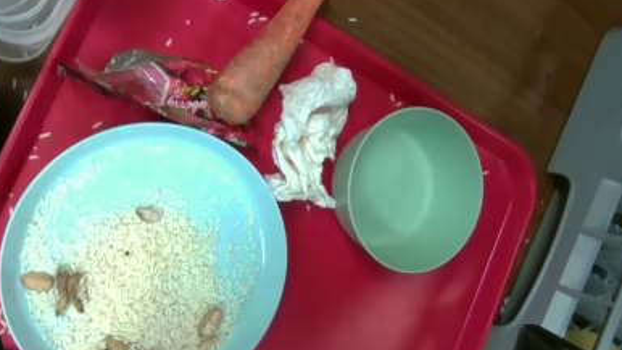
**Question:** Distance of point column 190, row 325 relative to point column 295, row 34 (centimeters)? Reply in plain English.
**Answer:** About 20.9 cm.

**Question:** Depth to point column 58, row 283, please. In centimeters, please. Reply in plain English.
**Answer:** 31.3 cm.

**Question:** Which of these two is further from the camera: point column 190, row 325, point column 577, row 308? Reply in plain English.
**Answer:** I think point column 577, row 308.

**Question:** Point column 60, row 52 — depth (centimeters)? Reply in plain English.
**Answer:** Approximately 30.4 cm.

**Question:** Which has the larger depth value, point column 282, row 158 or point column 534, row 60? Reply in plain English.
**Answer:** Point column 534, row 60 is more distant.

